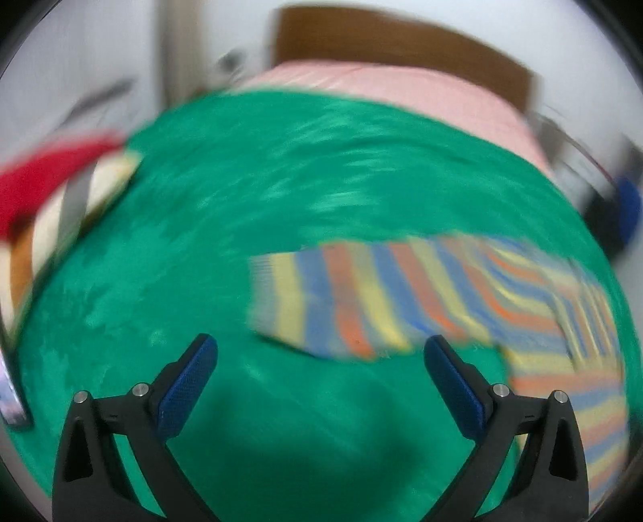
Question: Please report the distance between the lens and point <122, 370>. Use a full sentence.
Answer: In camera coordinates, point <122, 370> has a depth of 14 cm.

Question: How distant is point <191, 390> from point <328, 183>? Use a full sentence.
Answer: Point <328, 183> and point <191, 390> sit about 30 cm from each other.

Question: How far is point <328, 183> from me, looking through this camera? Use a full sentence.
Answer: Point <328, 183> lies at roughly 32 cm from the camera.

